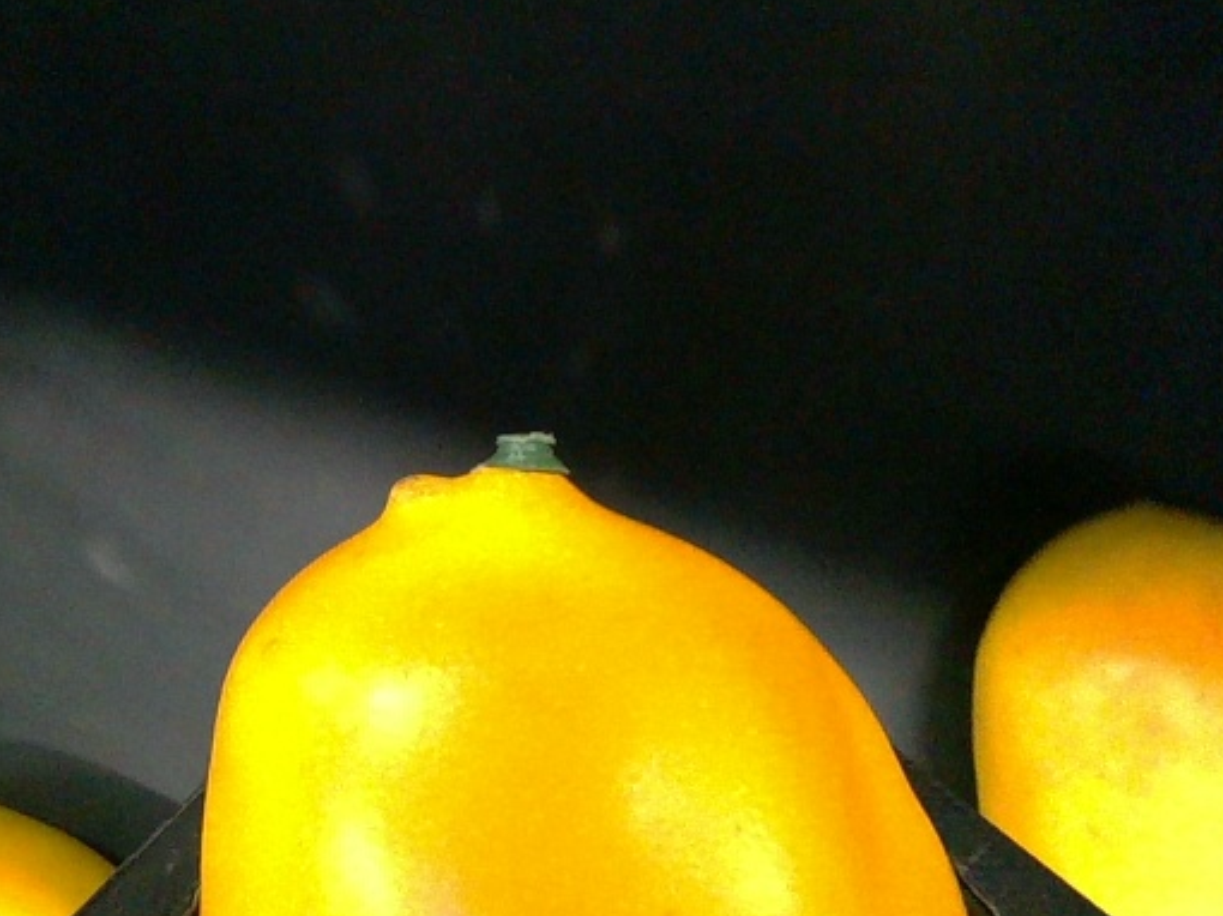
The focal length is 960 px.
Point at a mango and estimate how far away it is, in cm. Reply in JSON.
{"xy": [583, 794], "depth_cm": 6.3}
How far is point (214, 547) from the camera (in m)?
0.27
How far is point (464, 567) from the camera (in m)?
0.07
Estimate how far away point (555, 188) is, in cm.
28.8
